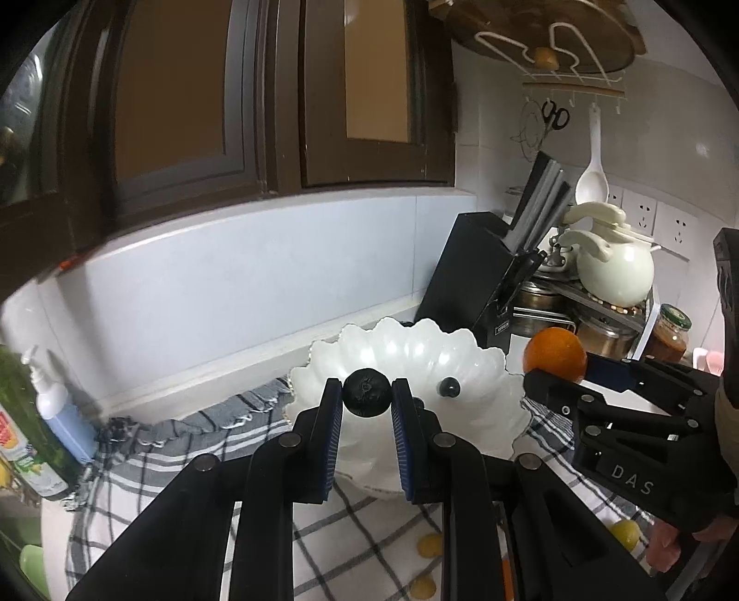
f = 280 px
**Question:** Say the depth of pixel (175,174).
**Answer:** Pixel (175,174) has a depth from the camera of 13.5 in.

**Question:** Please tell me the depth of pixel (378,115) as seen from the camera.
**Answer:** Pixel (378,115) is at a depth of 17.0 in.

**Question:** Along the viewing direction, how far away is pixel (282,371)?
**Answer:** The photo places pixel (282,371) at a depth of 16.3 in.

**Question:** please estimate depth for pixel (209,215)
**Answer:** The estimated depth of pixel (209,215) from the camera is 12.4 in.

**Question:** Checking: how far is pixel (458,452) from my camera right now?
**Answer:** The distance between the lens and pixel (458,452) is 2.7 in.

